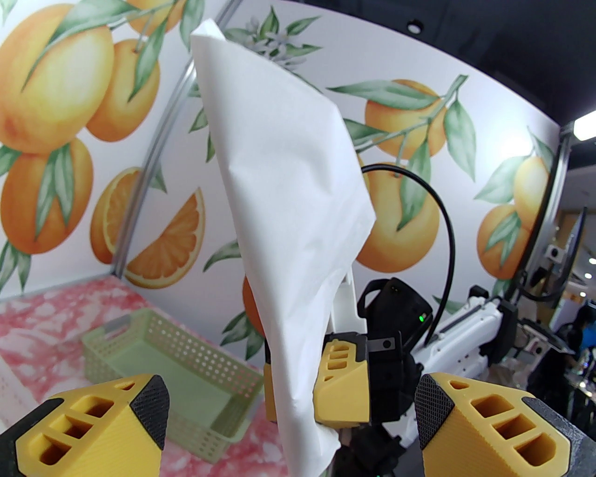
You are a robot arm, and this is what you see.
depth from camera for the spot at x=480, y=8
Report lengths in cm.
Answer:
187.7 centimetres
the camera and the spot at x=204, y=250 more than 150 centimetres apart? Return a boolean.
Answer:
False
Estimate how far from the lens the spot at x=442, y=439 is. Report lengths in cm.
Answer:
6.8 centimetres
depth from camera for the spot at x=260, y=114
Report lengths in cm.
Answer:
9.0 centimetres
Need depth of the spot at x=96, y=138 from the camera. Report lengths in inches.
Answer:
22.6 inches
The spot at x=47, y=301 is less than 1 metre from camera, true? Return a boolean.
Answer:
True
